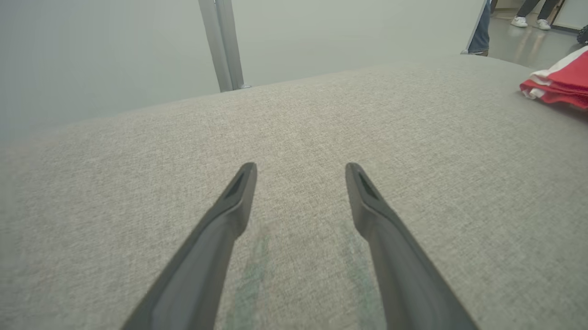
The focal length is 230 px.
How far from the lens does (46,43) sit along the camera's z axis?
401 millimetres

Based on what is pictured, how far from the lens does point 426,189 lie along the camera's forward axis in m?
0.150

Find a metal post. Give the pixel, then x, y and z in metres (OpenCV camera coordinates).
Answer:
(223, 46), at (-0.175, -0.278, 0.550)

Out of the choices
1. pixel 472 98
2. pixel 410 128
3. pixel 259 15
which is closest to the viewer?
pixel 410 128

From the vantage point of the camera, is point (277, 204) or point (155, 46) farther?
point (155, 46)

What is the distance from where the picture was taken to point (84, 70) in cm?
45.2

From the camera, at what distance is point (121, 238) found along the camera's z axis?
0.407ft

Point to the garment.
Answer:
(557, 80)

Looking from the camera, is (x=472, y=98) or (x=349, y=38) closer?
(x=472, y=98)

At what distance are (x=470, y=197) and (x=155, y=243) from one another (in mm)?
195

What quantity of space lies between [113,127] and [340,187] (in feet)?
0.788

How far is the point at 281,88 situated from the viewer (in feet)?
0.993

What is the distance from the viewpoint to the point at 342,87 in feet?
0.971

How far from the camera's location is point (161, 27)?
0.472 meters

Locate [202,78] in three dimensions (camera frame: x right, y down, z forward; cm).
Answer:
(-23.2, -20.2, 56.7)

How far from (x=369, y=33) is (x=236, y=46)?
42.5 centimetres

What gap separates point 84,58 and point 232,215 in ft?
1.945

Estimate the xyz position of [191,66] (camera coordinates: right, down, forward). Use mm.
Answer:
(-249, -223, 539)

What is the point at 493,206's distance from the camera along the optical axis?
139 millimetres
